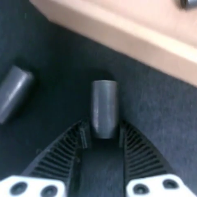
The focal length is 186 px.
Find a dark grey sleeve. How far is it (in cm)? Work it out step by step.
Position in the image: (104, 107)
Edges: (104, 80), (104, 138)
Apparent size = 138 - 80 = 58 px
Real size ≈ 3.8 cm
Distance = focal length * real size / apparent size = 186 * 3.8 / 58 = 12.2 cm
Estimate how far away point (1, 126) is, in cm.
15.1
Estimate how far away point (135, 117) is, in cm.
14.0
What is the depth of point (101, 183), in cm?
13.8
